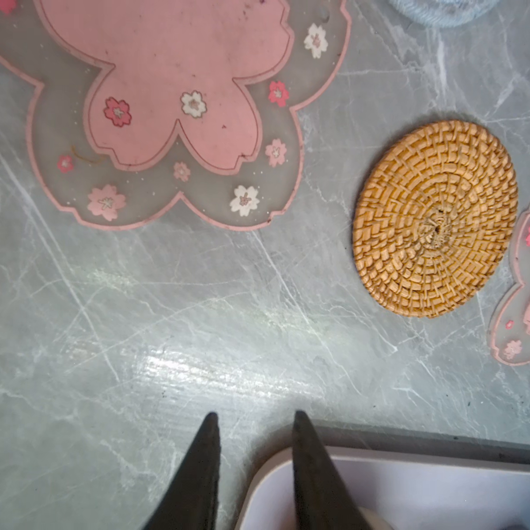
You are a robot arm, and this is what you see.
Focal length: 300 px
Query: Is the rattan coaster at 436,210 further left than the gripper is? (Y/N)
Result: N.
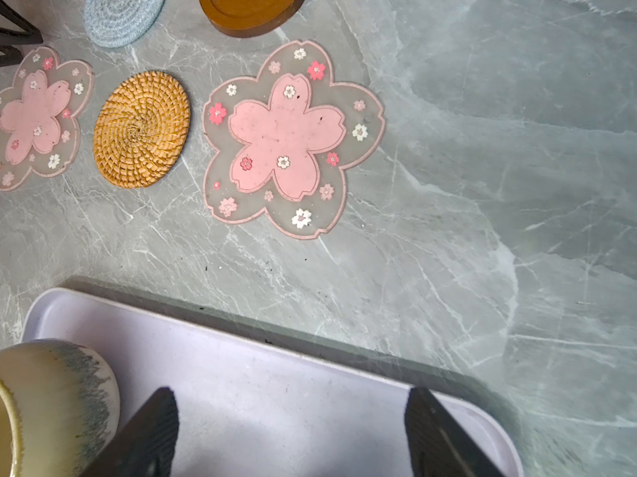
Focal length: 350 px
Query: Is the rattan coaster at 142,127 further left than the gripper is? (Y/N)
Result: Y.
